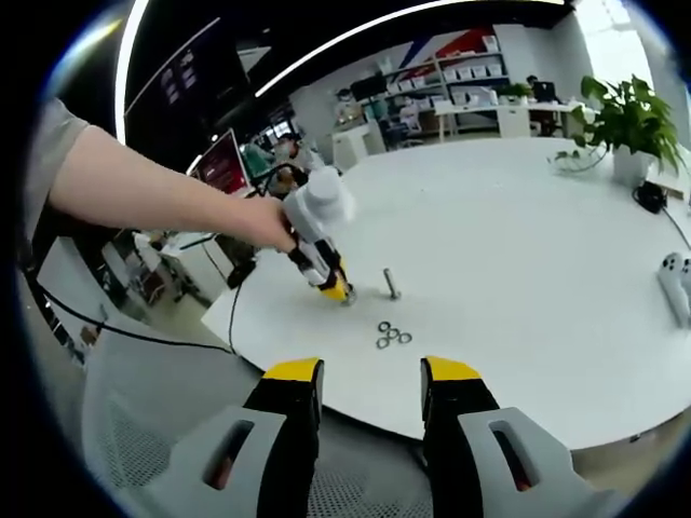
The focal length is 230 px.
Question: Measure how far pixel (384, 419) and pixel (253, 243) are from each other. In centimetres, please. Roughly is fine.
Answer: ~26 centimeters

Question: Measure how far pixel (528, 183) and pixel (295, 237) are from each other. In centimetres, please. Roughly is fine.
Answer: ~59 centimeters

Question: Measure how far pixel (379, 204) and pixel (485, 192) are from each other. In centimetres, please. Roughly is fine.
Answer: ~30 centimeters

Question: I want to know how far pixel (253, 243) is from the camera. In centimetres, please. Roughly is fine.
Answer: ~26 centimeters

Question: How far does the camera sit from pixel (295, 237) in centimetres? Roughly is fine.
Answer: ~28 centimeters

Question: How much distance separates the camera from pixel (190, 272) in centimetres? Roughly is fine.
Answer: ~187 centimeters

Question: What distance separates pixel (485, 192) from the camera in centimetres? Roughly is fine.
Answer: ~51 centimeters

